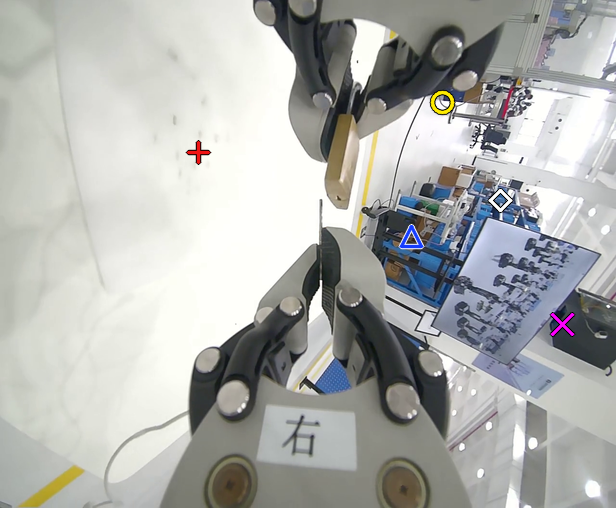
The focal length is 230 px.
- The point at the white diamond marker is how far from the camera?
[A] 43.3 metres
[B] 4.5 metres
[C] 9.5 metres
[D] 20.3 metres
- B
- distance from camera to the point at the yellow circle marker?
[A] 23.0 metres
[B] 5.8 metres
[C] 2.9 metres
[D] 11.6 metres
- C
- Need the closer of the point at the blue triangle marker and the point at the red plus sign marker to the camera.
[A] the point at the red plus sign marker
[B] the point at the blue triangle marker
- A
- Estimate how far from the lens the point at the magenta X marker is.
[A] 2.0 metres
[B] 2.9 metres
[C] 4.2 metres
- A
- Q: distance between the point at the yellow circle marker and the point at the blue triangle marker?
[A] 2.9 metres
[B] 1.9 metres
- B
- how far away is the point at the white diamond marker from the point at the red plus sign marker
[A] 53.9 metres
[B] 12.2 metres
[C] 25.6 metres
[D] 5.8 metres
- D
